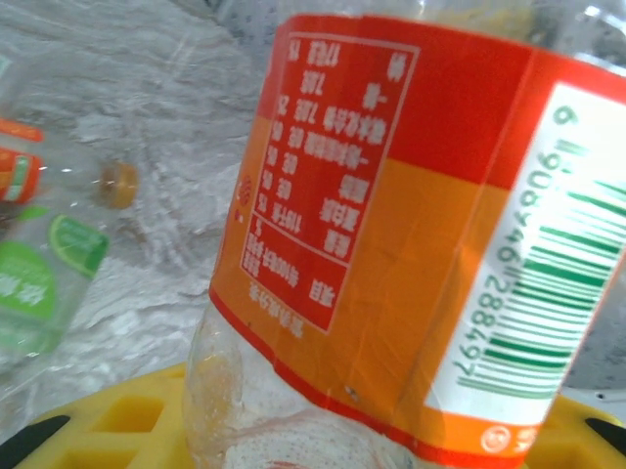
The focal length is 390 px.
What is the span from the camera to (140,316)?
31.2 centimetres

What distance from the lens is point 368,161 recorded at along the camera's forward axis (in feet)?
0.170

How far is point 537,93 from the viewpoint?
0.045m

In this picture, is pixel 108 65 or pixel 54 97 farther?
pixel 108 65

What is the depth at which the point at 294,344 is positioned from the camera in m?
0.058

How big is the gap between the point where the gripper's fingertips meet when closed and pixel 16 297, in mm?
209

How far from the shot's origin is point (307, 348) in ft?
0.186

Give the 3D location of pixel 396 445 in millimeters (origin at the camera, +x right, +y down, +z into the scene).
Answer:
(11, 30, 54)

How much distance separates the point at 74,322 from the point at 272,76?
287mm

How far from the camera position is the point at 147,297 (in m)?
0.324

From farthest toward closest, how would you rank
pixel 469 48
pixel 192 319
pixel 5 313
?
pixel 192 319 > pixel 5 313 > pixel 469 48

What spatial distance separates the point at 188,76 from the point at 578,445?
22.40 inches

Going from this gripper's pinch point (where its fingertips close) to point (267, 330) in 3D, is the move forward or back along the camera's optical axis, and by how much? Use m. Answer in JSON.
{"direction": "back", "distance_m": 0.033}

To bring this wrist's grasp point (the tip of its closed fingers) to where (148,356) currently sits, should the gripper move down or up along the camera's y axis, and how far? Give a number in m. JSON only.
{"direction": "down", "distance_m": 0.060}

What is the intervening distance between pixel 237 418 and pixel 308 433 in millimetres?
13

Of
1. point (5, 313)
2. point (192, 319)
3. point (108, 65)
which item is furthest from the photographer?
point (108, 65)

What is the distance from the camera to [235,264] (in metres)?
0.065

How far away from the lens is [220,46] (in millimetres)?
617

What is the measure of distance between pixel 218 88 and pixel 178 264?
0.308 meters

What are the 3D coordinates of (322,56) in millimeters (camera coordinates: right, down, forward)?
(1, -27, 57)

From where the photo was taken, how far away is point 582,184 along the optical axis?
0.048m

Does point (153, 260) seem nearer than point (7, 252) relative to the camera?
No

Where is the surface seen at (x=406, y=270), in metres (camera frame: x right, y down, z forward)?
(0.012, 0.005, 0.050)

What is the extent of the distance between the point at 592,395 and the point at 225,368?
425 millimetres

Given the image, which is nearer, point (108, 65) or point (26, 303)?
point (26, 303)

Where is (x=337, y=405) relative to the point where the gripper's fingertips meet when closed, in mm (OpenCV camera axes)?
(2, -10, -37)

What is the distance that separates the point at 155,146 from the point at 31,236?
206 mm
